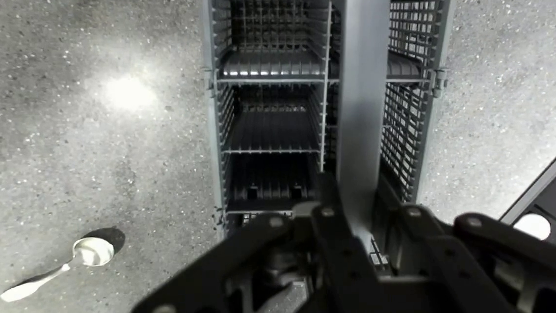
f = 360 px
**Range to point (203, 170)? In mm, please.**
~374 millimetres

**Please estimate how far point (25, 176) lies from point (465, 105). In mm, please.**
~454 millimetres

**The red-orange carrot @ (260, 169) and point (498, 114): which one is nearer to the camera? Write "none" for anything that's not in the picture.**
none

